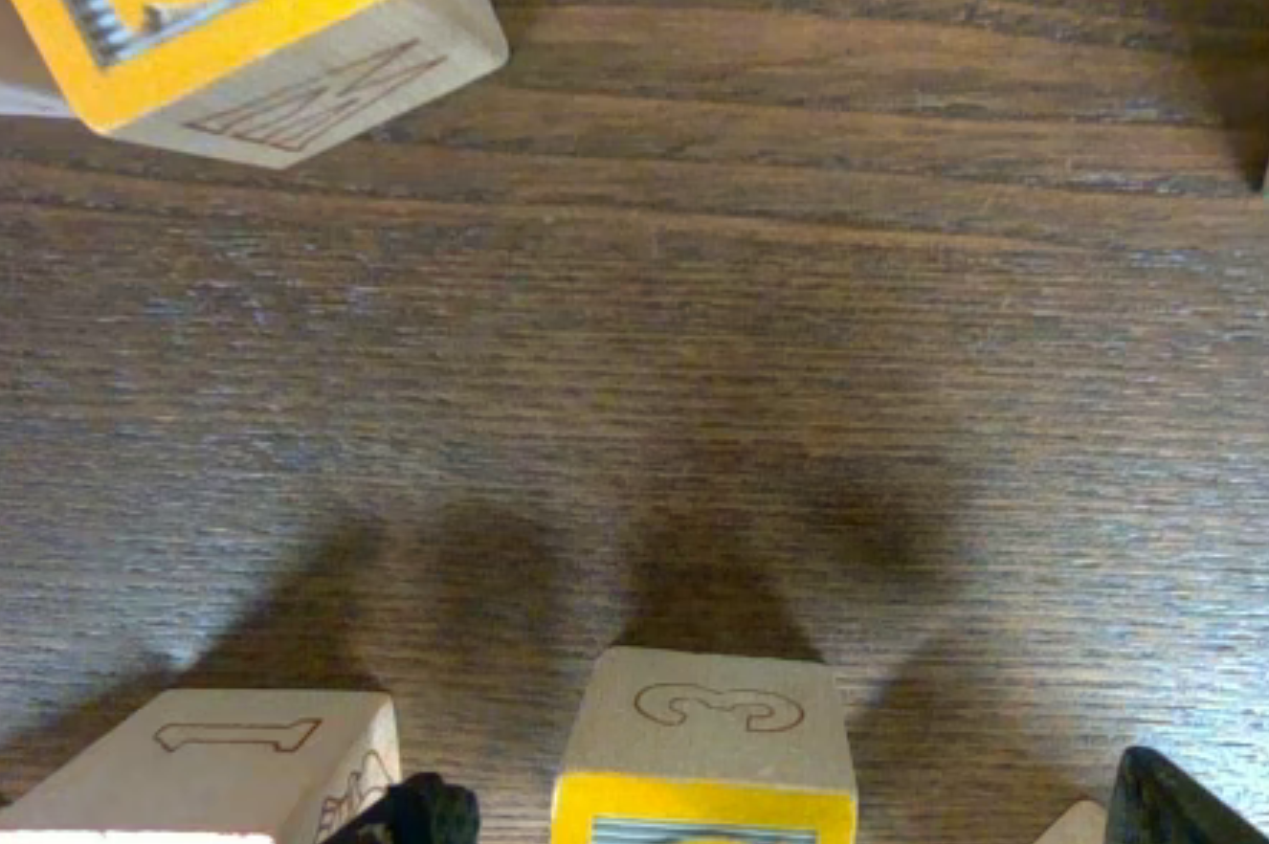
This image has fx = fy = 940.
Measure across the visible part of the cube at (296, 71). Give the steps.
Actual size ≈ 3.9 cm
Edges: (55, 71), (486, 71)
Apparent size = 486 - 55 = 431 px
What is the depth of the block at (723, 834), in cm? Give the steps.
Actual size ≈ 2.9 cm
Edges: (552, 825), (853, 842)
Apparent size = √((853 - 552)² + (842 - 825)²) = 301 px
Distance = focal length · actual size / apparent size = 940 · 2.9 / 301 = 9.1 cm
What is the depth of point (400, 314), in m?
0.109
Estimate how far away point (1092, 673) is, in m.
0.119
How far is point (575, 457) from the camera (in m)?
0.113
